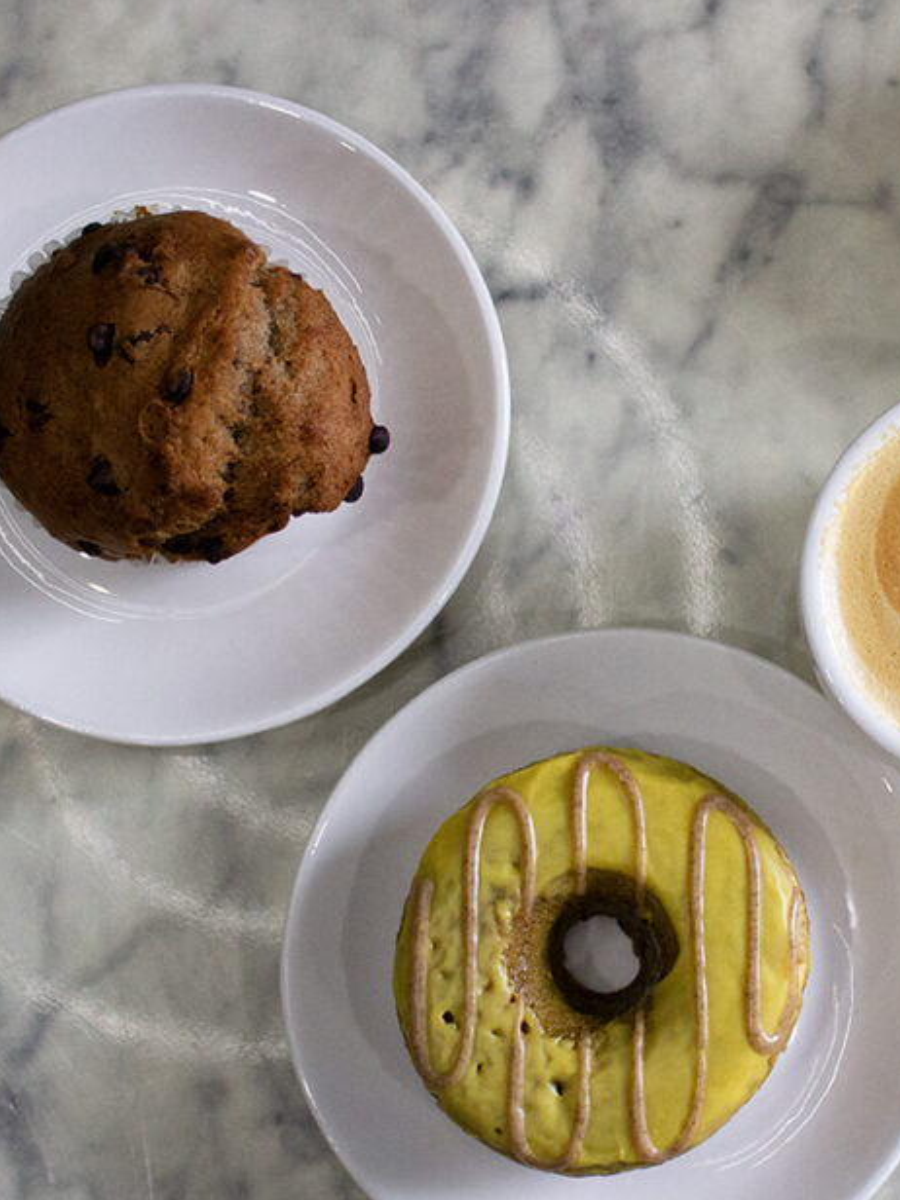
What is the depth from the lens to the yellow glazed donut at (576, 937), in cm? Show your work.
Opposite edges: (600, 748), (600, 1174)
True size parallel to the image plane ≈ 9.7 cm
Size in the image = 1174 - 748 = 426 px
Focal length ≈ 2840 px
Depth = focal length * true size / size in the image = 2840 * 9.7 / 426 = 64.7 cm
